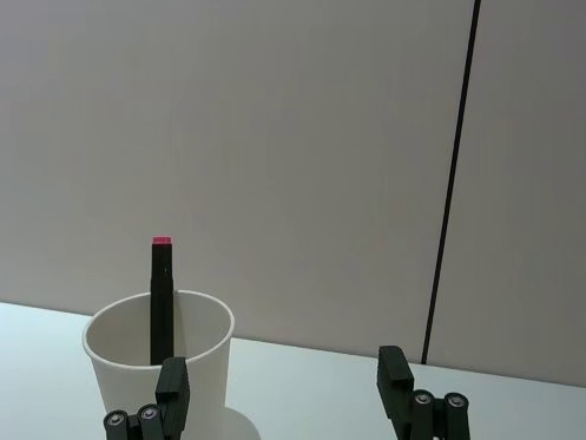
Prompt: Find the distance between the point at (521, 23) and the camera. I need it in m. Just the number.
Response: 0.337

Prompt: Find the distance between the point at (476, 347) and the camera. I need it in m. Just the number.
Response: 0.415

Prompt: Find the distance between the point at (539, 349) and the camera. I need it in m. Just the number.
Response: 0.404

Prompt: Find the distance between the point at (38, 414) and the camera. I need it in m. Just the number.
Response: 0.353

Prompt: Find the distance between the point at (580, 429) and the camera. I need it in m. Just the number.
Response: 0.363

